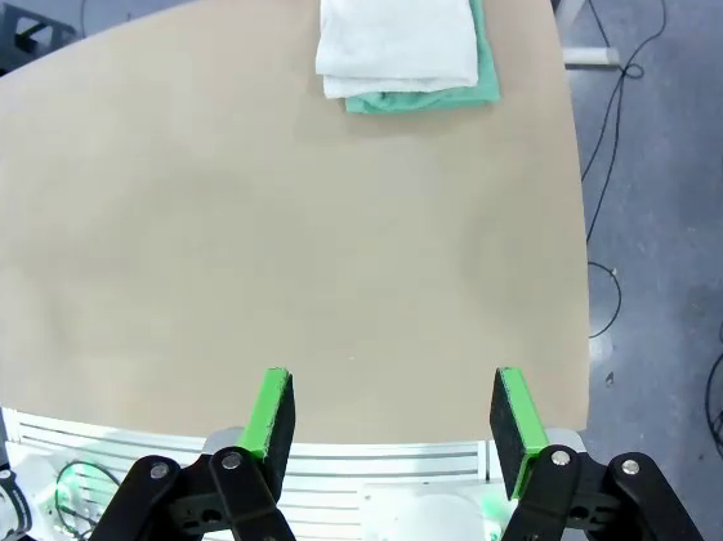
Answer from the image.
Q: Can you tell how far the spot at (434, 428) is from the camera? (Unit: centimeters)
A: 51.3 cm
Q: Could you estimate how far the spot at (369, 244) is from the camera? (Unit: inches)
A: 20.5 in
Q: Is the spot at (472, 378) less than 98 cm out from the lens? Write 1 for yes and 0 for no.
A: 1
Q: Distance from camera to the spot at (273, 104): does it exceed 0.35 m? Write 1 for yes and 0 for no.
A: 1
